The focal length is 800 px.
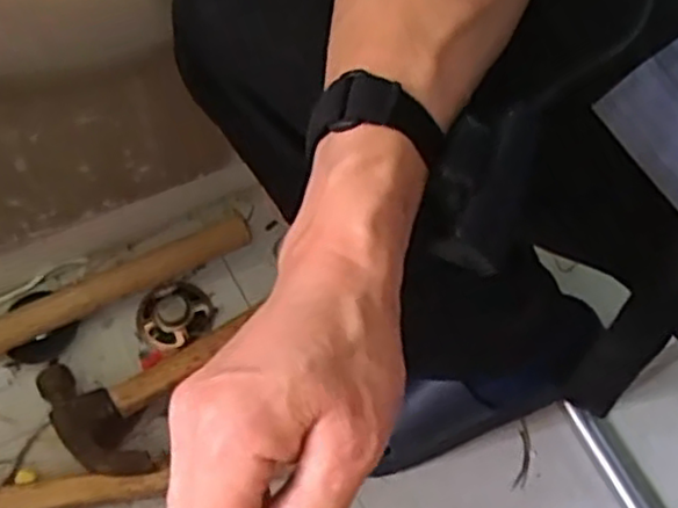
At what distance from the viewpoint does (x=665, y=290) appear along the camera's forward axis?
1.481 feet

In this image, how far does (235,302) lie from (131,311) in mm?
103

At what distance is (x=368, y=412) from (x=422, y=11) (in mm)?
177

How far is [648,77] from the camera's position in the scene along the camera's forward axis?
424mm

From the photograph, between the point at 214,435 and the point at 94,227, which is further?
the point at 94,227

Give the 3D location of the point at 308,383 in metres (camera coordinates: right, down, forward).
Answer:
(-0.010, 0.043, 0.268)

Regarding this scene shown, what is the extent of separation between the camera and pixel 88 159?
64.7 centimetres

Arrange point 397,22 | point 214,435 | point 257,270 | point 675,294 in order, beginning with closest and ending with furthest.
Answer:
1. point 214,435
2. point 397,22
3. point 675,294
4. point 257,270

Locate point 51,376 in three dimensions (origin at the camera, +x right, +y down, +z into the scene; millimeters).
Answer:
(-265, 113, 736)

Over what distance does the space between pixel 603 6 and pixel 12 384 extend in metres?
0.605

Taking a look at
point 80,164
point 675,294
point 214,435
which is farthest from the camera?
point 80,164

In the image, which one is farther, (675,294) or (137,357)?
(137,357)

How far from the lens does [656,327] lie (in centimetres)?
47.0

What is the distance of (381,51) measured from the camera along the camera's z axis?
348 millimetres

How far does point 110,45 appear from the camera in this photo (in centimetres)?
55.5

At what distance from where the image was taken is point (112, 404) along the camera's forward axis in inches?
27.40

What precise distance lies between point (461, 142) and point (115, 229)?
1.712 ft

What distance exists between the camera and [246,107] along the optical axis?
440 mm

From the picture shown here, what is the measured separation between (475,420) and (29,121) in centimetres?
43.4

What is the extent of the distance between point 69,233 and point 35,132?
18.0 cm

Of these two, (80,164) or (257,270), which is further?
(257,270)

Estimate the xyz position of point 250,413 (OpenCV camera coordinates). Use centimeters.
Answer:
(-2.9, 5.2, 26.2)

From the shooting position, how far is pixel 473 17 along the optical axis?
0.354 metres
